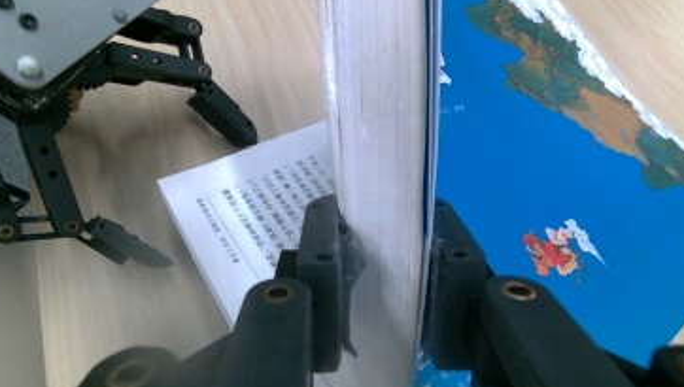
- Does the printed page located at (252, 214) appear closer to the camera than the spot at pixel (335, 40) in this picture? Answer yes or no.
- No.
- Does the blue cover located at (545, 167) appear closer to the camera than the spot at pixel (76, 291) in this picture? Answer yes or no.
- No.
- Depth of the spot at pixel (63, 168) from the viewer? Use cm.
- Around 16.9 cm.
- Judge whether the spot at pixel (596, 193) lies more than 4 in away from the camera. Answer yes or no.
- Yes.
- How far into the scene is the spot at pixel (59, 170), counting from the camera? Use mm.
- Around 168 mm.
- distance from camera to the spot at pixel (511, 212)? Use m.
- Around 0.232 m.
